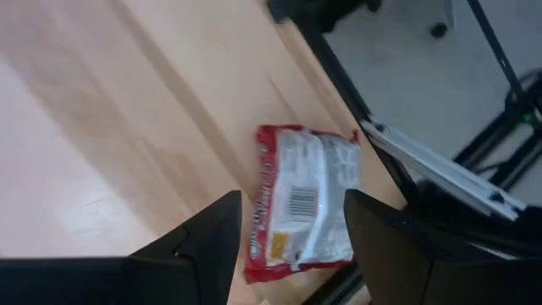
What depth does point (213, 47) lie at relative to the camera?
262 mm

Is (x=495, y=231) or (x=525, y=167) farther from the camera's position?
(x=525, y=167)

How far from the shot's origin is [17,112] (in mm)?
215

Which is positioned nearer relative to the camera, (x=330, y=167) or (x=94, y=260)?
(x=94, y=260)

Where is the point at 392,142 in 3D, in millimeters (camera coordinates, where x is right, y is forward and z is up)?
(124, 283, 13)

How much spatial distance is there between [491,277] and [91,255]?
268mm

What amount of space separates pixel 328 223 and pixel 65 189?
22.4 centimetres

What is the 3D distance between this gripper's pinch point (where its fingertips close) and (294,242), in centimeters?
14.4

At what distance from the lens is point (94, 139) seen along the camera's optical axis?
0.23 metres

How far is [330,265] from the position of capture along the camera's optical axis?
0.910 feet

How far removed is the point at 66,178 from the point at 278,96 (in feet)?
0.66

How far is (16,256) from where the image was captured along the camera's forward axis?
212 millimetres

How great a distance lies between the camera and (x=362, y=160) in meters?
0.31

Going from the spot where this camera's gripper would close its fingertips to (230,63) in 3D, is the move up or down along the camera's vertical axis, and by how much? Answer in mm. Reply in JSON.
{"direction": "up", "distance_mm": 108}

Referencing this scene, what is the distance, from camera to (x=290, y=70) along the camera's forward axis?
28.4 cm

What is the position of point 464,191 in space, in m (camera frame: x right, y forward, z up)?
(0.170, 0.241, -0.032)

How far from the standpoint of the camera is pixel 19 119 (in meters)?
0.21

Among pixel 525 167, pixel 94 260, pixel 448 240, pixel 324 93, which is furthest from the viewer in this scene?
pixel 525 167

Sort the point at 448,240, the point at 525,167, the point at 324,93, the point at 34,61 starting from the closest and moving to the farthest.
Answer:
1. the point at 448,240
2. the point at 34,61
3. the point at 324,93
4. the point at 525,167

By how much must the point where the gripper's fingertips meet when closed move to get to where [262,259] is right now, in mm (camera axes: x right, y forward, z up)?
(-19, 129, -72)

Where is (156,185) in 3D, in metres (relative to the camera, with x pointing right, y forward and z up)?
(-0.103, 0.243, -0.027)

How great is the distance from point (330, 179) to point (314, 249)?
6.5 centimetres

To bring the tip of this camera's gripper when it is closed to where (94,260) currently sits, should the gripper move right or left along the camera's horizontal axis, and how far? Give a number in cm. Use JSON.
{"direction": "left", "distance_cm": 3.3}

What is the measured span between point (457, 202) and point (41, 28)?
0.40 metres

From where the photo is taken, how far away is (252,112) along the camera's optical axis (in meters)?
0.27

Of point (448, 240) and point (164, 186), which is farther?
point (164, 186)

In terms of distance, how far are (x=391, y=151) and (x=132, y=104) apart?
0.26 meters
